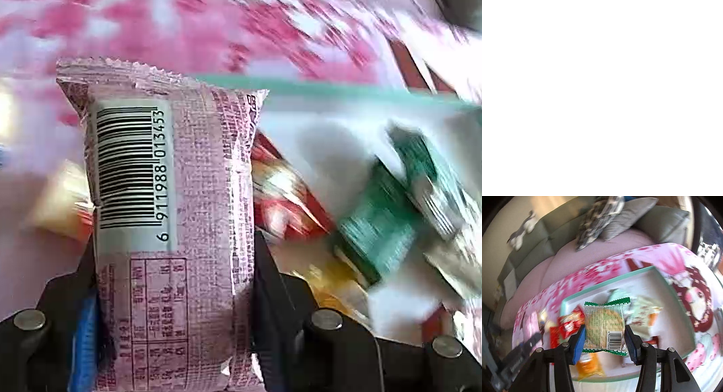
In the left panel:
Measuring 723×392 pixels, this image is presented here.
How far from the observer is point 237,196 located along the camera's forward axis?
107mm

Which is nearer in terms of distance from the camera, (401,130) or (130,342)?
(130,342)

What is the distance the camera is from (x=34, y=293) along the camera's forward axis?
7.15 inches

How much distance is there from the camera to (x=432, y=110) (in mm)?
326

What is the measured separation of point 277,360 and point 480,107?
0.358 metres

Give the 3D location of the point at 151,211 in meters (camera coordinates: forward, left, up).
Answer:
(0.098, 0.021, -0.004)

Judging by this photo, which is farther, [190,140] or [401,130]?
[401,130]

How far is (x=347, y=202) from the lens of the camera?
26.7cm

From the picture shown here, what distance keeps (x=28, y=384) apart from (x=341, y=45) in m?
0.352

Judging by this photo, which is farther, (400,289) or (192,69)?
(192,69)

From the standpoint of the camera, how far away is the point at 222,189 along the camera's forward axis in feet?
0.345

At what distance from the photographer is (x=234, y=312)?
0.100 meters

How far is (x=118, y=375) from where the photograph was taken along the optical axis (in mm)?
90

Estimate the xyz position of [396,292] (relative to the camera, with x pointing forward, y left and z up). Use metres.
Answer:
(0.248, -0.101, -0.064)

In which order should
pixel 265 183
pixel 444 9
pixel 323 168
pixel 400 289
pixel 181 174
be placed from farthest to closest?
pixel 444 9 → pixel 323 168 → pixel 400 289 → pixel 265 183 → pixel 181 174

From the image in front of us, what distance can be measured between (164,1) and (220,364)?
0.946ft

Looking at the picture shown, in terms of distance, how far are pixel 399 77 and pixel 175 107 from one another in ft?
1.024

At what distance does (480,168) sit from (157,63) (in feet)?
0.971

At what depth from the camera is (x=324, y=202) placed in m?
0.261

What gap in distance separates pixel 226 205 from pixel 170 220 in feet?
0.049

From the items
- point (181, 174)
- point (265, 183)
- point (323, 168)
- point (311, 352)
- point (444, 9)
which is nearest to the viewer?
point (311, 352)

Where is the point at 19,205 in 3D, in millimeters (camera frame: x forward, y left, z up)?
(197, 116, -8)

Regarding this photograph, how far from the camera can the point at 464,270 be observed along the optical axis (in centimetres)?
25.4
